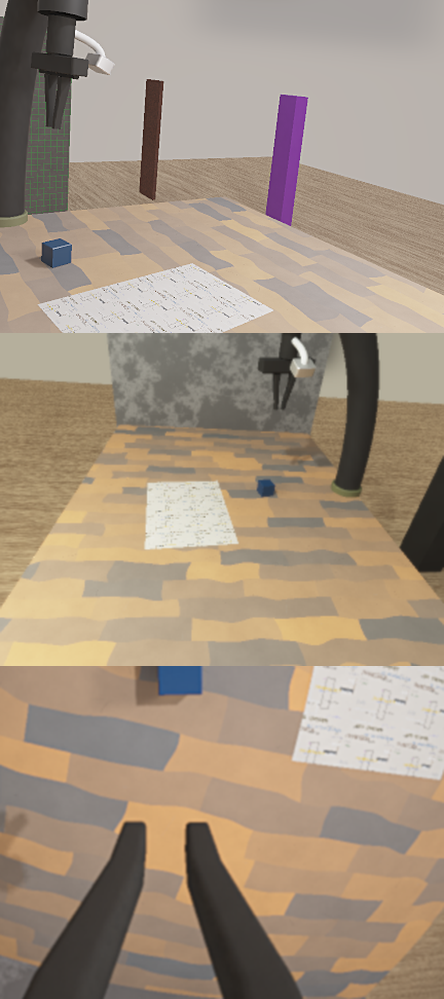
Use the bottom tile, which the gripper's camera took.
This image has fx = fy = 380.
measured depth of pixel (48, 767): 36 cm
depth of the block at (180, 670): 29 cm
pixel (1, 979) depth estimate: 53 cm
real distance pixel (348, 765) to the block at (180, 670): 22 cm
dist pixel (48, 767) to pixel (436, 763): 45 cm
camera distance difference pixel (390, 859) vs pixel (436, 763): 8 cm
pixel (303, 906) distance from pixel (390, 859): 14 cm
